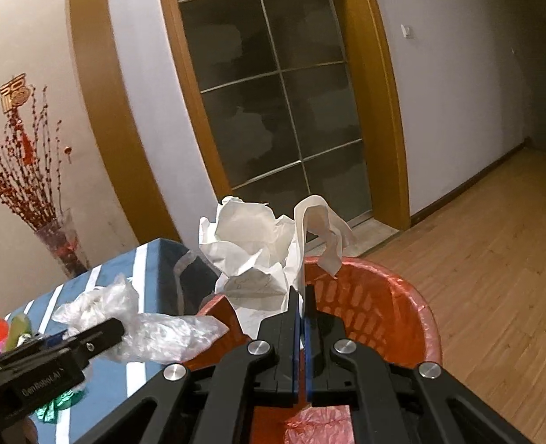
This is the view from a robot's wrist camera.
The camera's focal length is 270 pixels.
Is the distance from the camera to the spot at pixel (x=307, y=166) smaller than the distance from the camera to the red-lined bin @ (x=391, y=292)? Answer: Nope.
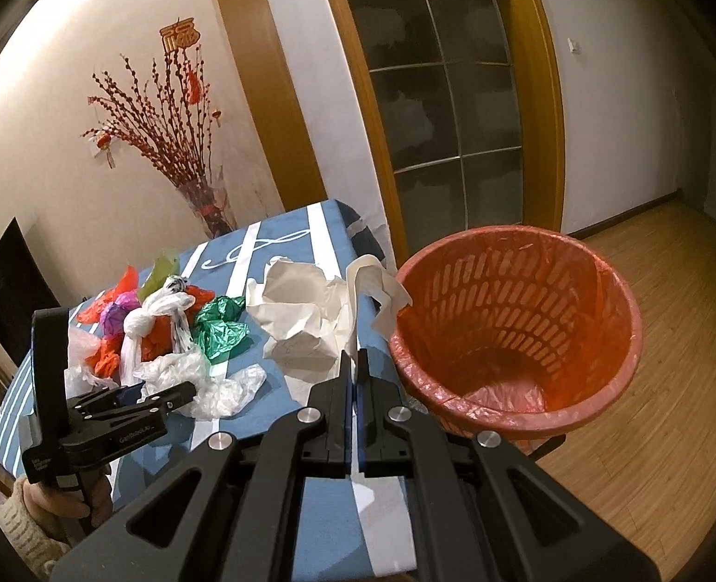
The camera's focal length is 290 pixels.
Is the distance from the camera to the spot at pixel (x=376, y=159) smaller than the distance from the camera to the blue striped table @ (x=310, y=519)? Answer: Nope.
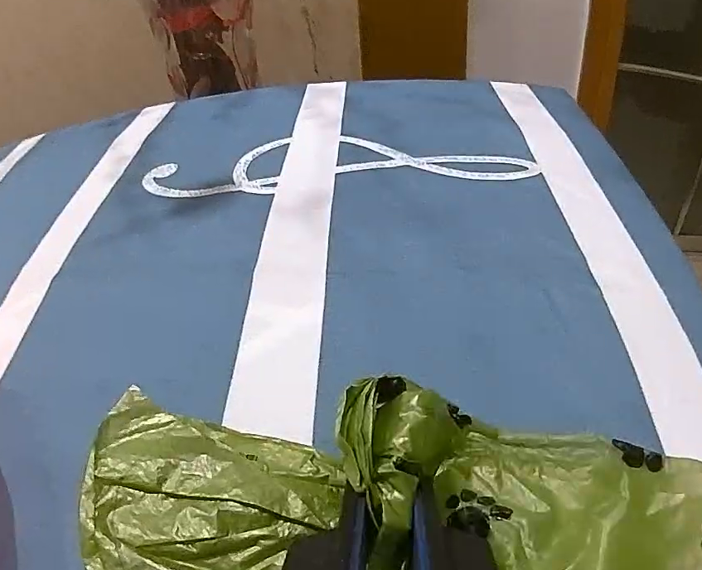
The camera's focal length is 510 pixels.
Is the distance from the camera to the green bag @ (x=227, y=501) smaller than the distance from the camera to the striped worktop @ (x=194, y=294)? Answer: Yep.
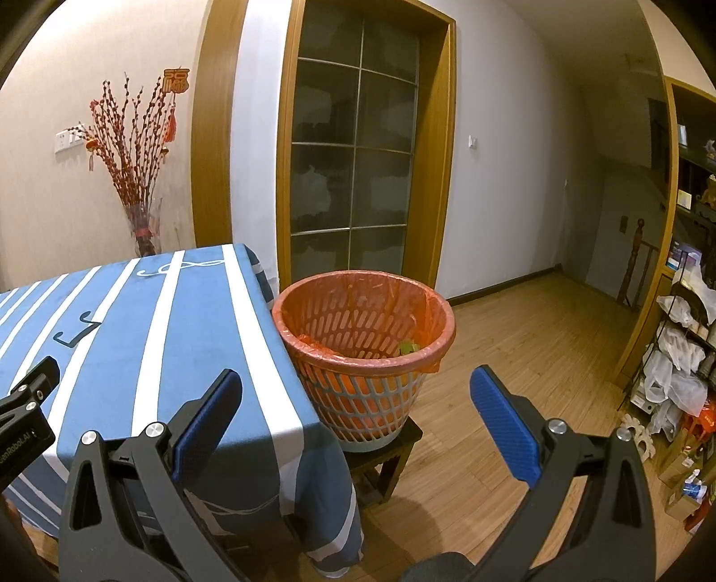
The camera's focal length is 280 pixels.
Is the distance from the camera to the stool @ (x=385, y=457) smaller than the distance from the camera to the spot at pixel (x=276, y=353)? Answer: Nope.
